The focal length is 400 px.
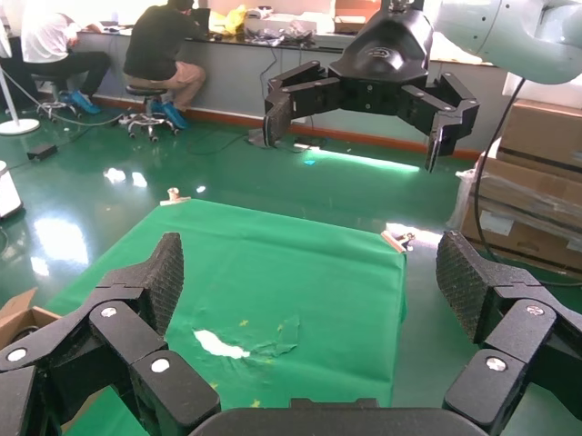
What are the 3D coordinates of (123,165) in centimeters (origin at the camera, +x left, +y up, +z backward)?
(126.4, 39.3, -296.1)

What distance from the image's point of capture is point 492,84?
275.7 cm

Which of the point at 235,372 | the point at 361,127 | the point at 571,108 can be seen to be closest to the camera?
the point at 235,372

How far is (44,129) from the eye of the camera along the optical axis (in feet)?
11.45

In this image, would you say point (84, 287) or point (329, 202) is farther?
point (329, 202)

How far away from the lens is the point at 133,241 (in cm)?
82.5

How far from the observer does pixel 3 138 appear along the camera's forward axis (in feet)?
10.85

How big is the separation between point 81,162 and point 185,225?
100.92 inches

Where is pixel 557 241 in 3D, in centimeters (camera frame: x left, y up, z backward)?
(-123.0, -10.7, -182.3)

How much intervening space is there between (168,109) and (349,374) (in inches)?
133.71

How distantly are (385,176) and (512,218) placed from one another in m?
1.09

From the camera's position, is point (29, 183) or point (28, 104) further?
point (28, 104)

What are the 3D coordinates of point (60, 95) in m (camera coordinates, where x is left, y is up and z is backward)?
(2.342, 1.243, -3.977)

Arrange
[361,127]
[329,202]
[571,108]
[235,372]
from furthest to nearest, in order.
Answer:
1. [361,127]
2. [329,202]
3. [571,108]
4. [235,372]

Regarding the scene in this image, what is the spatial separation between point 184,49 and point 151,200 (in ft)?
5.33

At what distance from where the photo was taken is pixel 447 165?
3.03 m

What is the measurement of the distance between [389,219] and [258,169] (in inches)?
41.43

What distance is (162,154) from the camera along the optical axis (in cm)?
313.3

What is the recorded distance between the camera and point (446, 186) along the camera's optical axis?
2747 millimetres

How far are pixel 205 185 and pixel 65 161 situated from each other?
3.911ft

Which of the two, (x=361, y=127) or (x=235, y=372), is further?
(x=361, y=127)

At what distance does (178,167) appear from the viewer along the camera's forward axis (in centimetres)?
293.6

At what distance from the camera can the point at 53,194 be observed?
2.58 m
